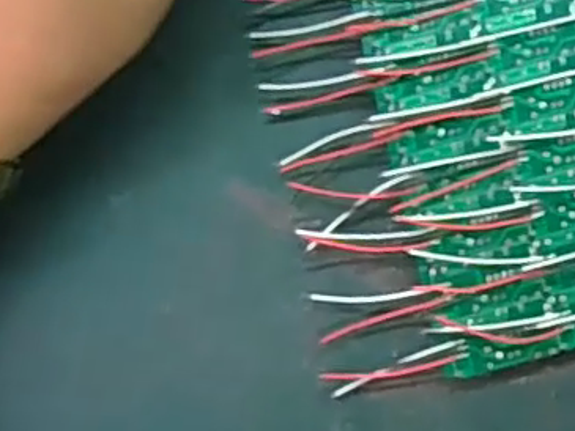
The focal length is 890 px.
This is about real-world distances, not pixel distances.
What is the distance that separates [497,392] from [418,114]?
0.099 m

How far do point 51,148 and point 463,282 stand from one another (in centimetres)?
14.8

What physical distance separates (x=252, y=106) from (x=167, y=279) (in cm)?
6.7

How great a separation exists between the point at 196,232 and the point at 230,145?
3.3 centimetres

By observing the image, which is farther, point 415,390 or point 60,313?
point 60,313

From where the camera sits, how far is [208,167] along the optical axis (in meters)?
0.328

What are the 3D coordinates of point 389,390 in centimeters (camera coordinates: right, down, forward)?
(3.6, 6.0, 31.1)

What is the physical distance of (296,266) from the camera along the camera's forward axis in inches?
12.64

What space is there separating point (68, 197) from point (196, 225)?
44mm

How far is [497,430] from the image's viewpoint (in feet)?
0.991

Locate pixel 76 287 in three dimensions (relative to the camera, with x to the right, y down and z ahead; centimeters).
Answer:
(-7.0, 2.4, 33.8)

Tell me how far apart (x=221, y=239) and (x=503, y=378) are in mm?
110

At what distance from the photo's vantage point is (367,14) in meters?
0.305

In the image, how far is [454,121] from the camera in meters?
0.297

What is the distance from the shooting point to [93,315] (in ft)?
1.111

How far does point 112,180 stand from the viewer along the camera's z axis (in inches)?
13.11

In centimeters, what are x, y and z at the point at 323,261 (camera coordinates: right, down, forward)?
(1.4, 1.6, 32.1)

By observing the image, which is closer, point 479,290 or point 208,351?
point 479,290

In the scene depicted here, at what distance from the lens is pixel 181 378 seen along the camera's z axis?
334 millimetres

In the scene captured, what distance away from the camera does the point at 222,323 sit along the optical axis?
1.080 feet

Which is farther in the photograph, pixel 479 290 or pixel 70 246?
pixel 70 246
